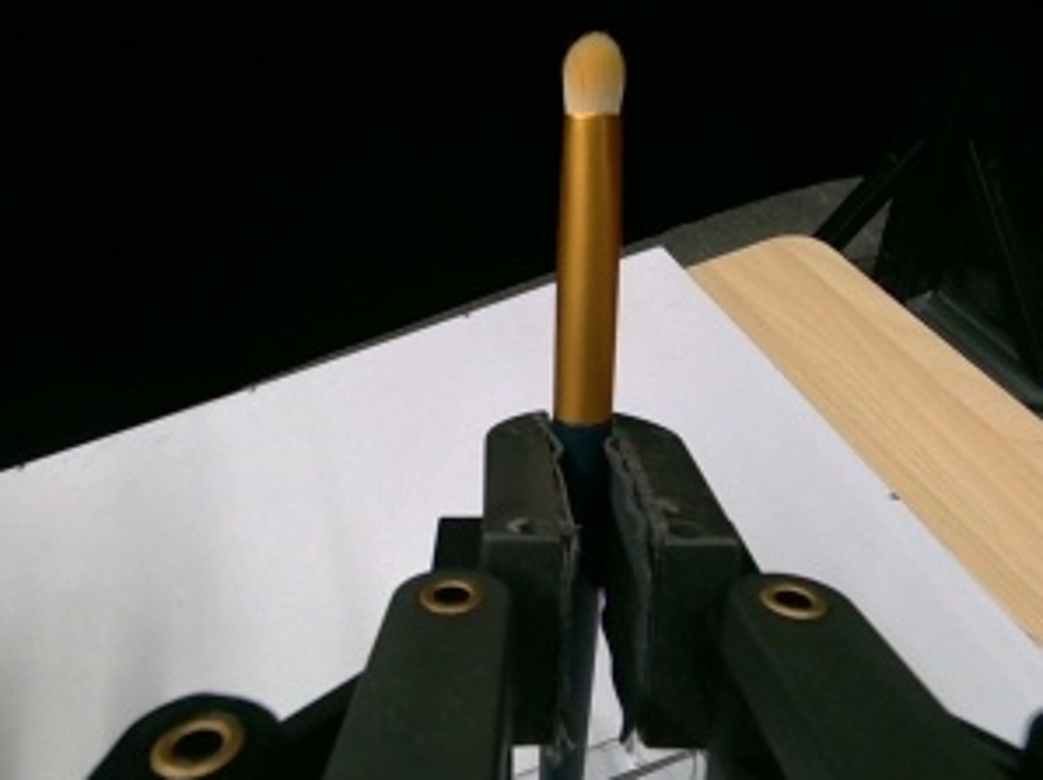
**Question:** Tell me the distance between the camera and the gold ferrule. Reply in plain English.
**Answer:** In camera coordinates, the gold ferrule has a depth of 8.9 cm.

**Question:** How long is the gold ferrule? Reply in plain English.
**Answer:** The length of the gold ferrule is about 3.6 cm.

